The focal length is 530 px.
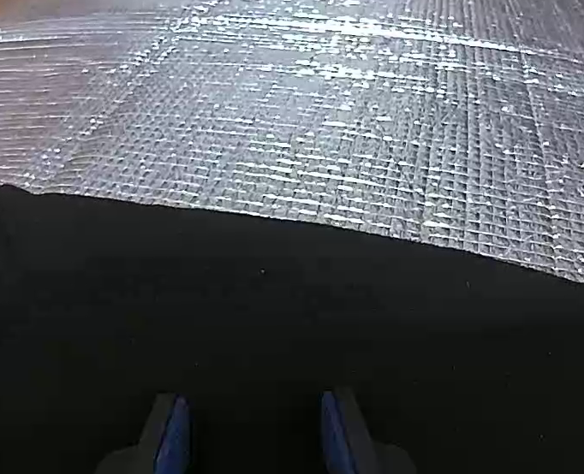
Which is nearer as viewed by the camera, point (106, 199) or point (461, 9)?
point (106, 199)

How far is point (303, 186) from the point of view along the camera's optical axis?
0.631 ft

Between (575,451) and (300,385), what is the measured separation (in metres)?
0.07

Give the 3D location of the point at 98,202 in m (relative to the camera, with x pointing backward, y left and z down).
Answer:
(-0.182, 0.069, -0.013)

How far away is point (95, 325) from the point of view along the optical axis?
142 mm

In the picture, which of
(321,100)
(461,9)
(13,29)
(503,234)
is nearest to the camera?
(503,234)

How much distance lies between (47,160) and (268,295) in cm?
13.7

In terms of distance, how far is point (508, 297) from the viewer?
0.465 ft

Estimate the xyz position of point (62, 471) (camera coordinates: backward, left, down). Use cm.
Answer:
(-11.1, 5.5, 5.7)

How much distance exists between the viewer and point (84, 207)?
179 mm

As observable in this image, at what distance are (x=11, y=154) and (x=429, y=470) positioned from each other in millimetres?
224

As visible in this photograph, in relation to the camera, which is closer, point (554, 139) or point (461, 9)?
point (554, 139)

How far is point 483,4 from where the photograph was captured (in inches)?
13.35

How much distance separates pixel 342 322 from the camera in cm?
13.9

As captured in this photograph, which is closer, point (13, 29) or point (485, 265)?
point (485, 265)

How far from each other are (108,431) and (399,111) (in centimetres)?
17.7

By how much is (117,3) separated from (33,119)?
0.18m

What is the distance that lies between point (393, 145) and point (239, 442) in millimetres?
136

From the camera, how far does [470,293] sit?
0.470 feet

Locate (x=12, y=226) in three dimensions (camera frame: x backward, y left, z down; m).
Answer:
(-0.174, 0.101, -0.005)

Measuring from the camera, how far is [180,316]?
14.3 centimetres

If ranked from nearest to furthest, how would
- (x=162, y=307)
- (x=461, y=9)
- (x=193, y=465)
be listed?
(x=193, y=465) → (x=162, y=307) → (x=461, y=9)

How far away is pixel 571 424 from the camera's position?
0.11 m
